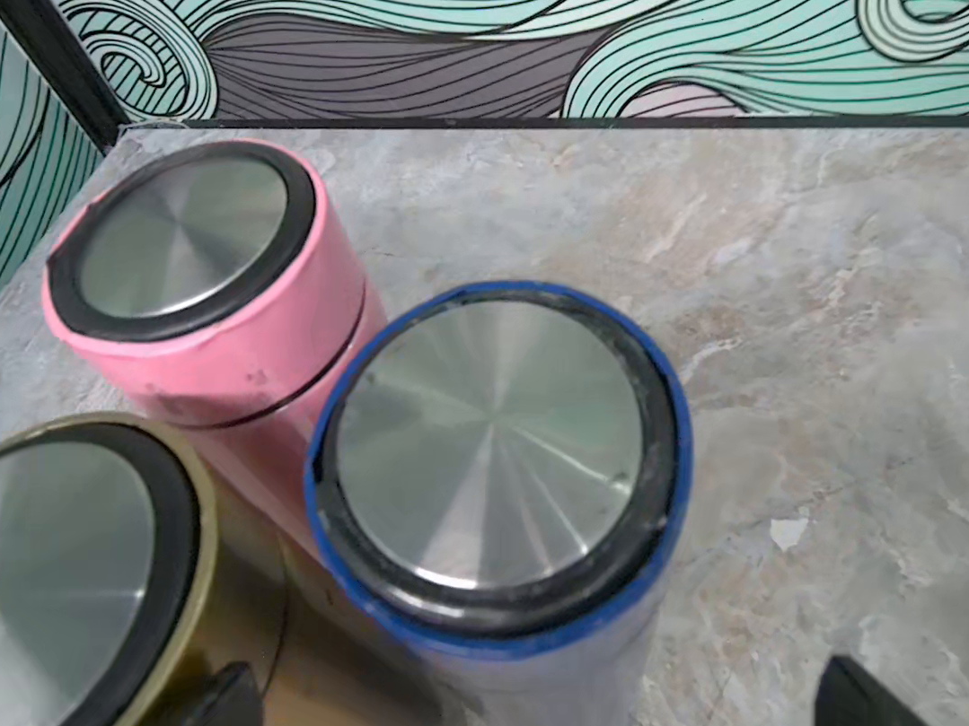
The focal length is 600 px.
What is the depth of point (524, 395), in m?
0.10
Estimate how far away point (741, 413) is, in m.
0.34
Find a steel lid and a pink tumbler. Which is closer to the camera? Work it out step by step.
Steel lid: pixel (497, 477), depth ≈ 9.2 cm
Pink tumbler: pixel (209, 294), depth ≈ 12.3 cm
Compare the depths: 9.2 < 12.3
Closer: steel lid
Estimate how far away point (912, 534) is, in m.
0.30
